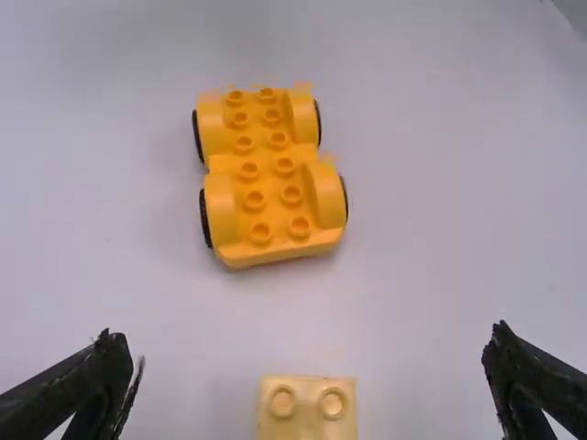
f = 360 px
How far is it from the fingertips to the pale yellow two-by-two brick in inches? 1.3 inches
